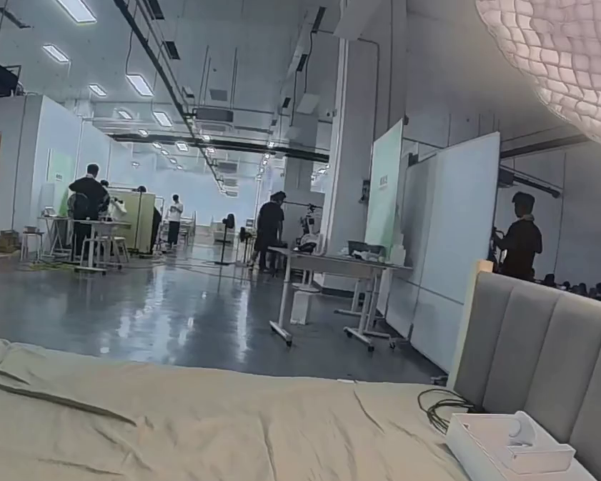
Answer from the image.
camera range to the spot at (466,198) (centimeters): 308.9
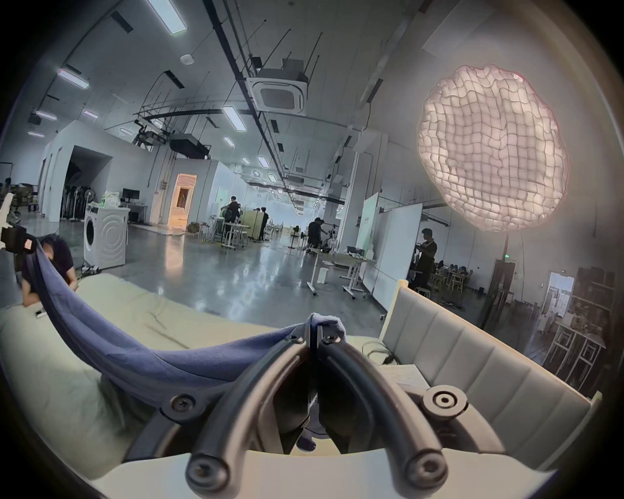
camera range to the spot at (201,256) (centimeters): 374.5
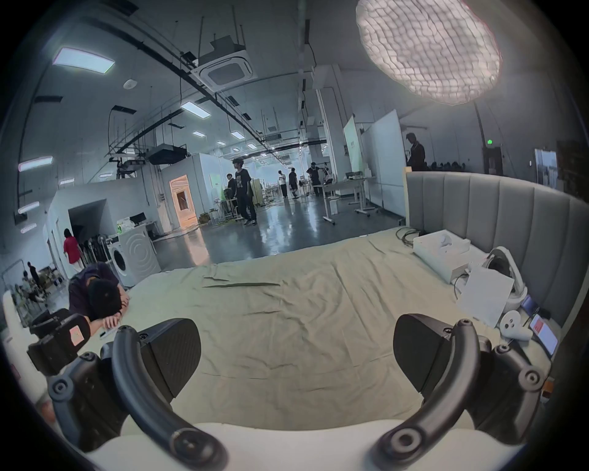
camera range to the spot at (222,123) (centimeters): 597.6
